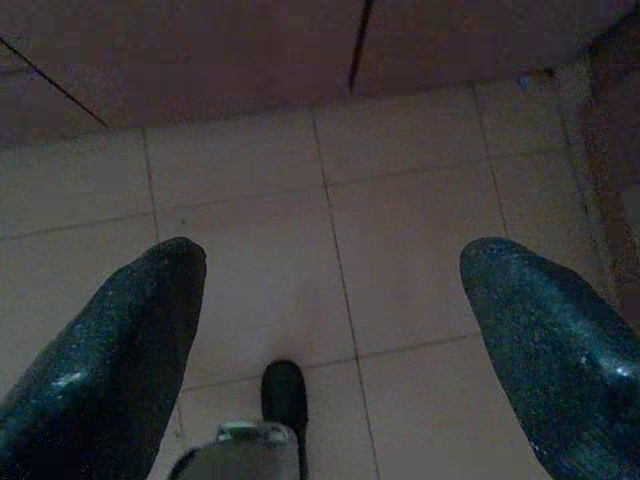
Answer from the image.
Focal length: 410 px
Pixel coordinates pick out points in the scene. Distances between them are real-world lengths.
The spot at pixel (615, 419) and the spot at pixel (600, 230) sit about 794 millimeters from each other.
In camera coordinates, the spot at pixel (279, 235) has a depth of 689 millimeters.
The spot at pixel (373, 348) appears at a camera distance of 667 millimeters.
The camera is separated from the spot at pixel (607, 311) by 63 millimeters.
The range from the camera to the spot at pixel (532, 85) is 753 millimeters.
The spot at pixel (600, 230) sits 704 millimeters from the camera.
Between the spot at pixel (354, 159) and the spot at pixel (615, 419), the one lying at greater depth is the spot at pixel (354, 159).
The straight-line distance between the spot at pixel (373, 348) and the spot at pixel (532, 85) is 571 millimeters.
